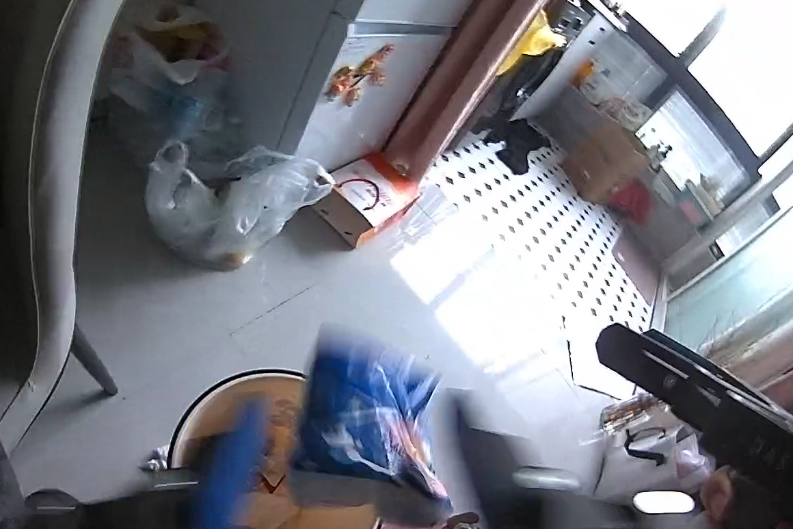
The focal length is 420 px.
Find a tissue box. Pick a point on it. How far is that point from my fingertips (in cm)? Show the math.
Where the fingertips would meet: at (352, 403), depth ≈ 13.1 cm
Tissue box: at (370, 196), depth ≈ 114.2 cm
Forward = object depth - fingertip depth = 114.2 - 13.1 = 101.1 cm
Right of the fingertips ≈ 4.7 cm
Down from the fingertips ≈ -30.3 cm
Distance = √(forward² + right² + down²) = √(101.1² + 4.7² + (-30.3)²) = 105.6 cm
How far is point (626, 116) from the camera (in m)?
2.066
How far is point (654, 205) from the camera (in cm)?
213.2
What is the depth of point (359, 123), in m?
1.030
